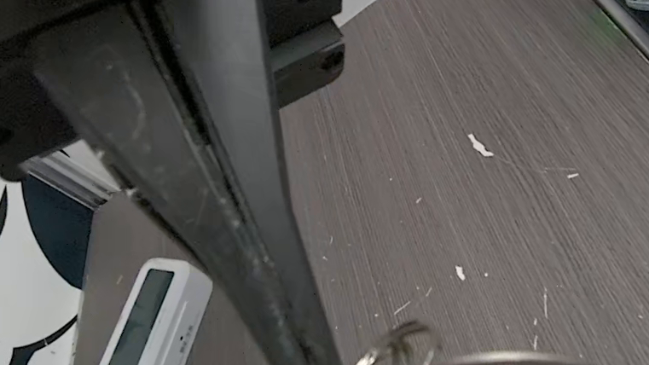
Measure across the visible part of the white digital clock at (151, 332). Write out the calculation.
Physical size ≈ 8.3 cm
Edge pixels: (118, 320), (190, 347)
Size in the image = √((190 − 118)² + (347 − 320)²) = 77 px
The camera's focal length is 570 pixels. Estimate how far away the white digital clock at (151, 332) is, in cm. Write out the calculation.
Distance from the camera = focal length × physical size ÷ size in the image = 570 × 8.3 ÷ 77 = 61.4 cm
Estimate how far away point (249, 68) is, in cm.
11.0
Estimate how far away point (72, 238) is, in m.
0.853
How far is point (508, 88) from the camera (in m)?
0.535
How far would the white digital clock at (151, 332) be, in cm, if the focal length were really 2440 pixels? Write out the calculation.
Distance from the camera = focal length × physical size ÷ size in the image = 2440 × 8.3 ÷ 77 = 263.0 cm
